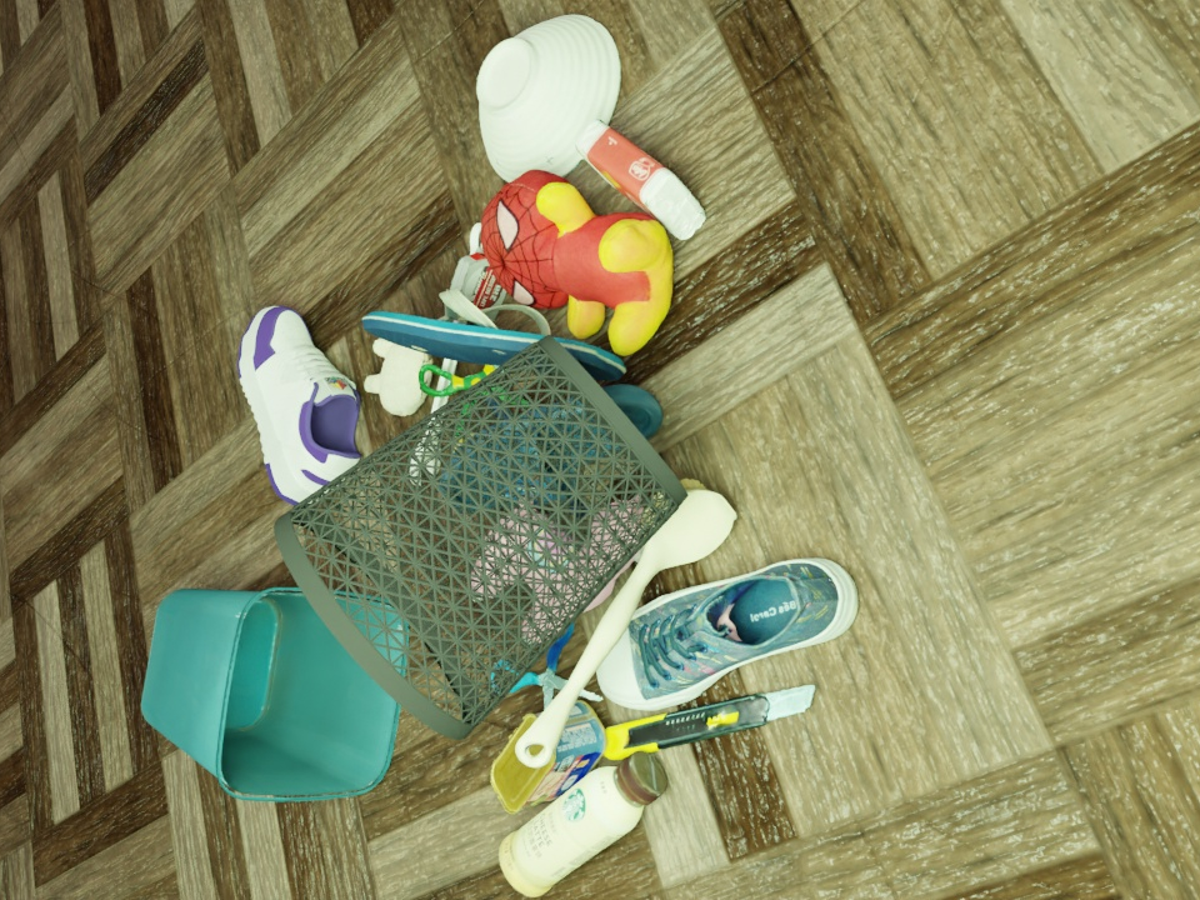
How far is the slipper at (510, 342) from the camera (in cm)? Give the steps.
Edge pixels: (362, 326), (625, 366)
True size across the line of sight ≈ 23.7 cm
Apparent size = √((625 − 362)² + (366 − 326)²) = 266 px
Focal length ≈ 1150 px
Depth = focal length × true size ÷ apparent size = 1150 × 23.7 ÷ 266 = 102.5 cm
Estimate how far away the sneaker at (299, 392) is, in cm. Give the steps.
Edge pixels: (271, 306), (324, 486)
True size across the line of sight ≈ 20.7 cm
Apparent size = √((324 − 271)² + (486 − 306)²) = 188 px
Depth = focal length × true size ÷ apparent size = 1150 × 20.7 ÷ 188 = 126.6 cm
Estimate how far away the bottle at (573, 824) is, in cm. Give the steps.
Edge pixels: (506, 881), (661, 762)
True size across the line of sight ≈ 16.2 cm
Apparent size = √((661 − 506)² + (881 − 762)²) = 195 px
Depth = focal length × true size ÷ apparent size = 1150 × 16.2 ÷ 195 = 95.5 cm
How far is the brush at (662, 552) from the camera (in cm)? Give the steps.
Edge pixels: (715, 491), (536, 768)
True size across the line of sight ≈ 25.2 cm
Apparent size = √((715 − 536)² + (768 − 491)²) = 330 px
Depth = focal length × true size ÷ apparent size = 1150 × 25.2 ÷ 330 = 87.8 cm
